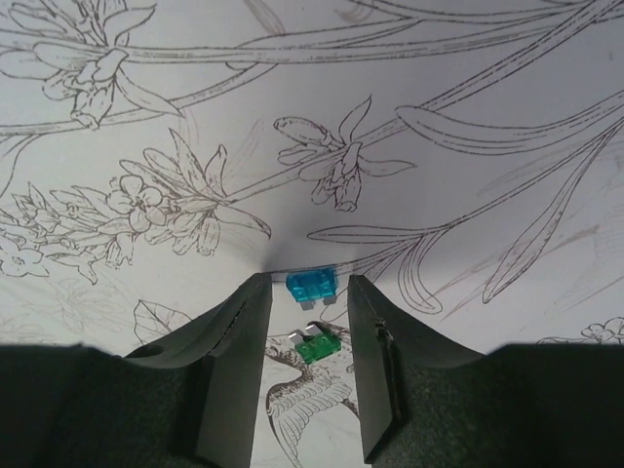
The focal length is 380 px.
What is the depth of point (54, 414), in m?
0.032
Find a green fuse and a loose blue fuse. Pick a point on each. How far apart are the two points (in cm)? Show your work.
Green fuse: at (319, 348), depth ≈ 17.5 cm
Loose blue fuse: at (312, 286), depth ≈ 15.2 cm
Difference in the image plane ≈ 3.2 cm
Depth difference = 17.5 - 15.2 = 2.3 cm
Distance = √(difference in the image plane² + depth difference²) = √(3.2² + 2.3²) = 3.9 cm
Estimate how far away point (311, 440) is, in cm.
22.9
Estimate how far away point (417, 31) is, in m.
0.103
